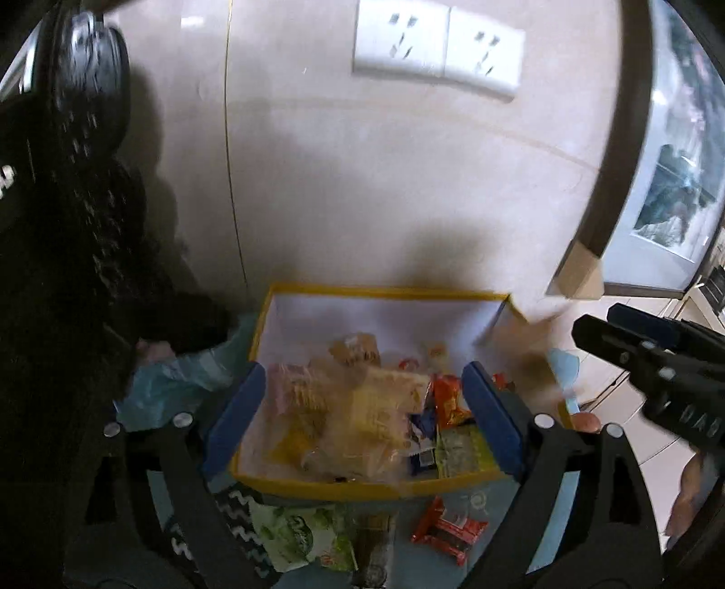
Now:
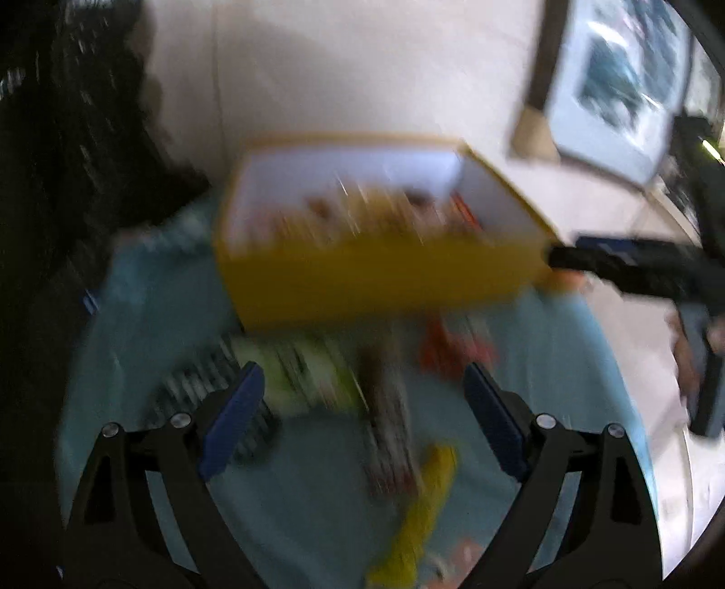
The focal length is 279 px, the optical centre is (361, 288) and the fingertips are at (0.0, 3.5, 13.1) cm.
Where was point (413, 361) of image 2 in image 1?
[409, 535]
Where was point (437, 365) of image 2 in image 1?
[430, 539]
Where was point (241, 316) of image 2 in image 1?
[258, 490]
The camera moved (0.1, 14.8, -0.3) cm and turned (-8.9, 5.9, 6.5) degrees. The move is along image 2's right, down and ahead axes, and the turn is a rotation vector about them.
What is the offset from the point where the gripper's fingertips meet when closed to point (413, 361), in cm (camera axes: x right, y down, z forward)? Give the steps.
Match in image 1: (409, 535)
Lens distortion: too large to triangulate
Depth ≈ 26.1 cm
Right of the camera ≈ 5.1 cm
Down from the camera ≈ 7.0 cm
From the fingertips = (right, down, depth) − fingertips = (5.1, 7.0, 26.1) − (0.0, 3.5, 13.1) = (5.1, 3.5, 13.0) cm
Between the fingers? no
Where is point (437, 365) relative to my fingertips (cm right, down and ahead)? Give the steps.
Match in image 1: (430, 539)
Lens distortion: too large to triangulate
Depth ≈ 24.0 cm
Right of the camera ≈ 6.9 cm
Down from the camera ≈ 7.0 cm
From the fingertips = (right, down, depth) − fingertips = (6.9, 7.0, 24.0) − (0.0, 3.5, 13.1) = (6.9, 3.5, 10.9) cm
Between the fingers? no
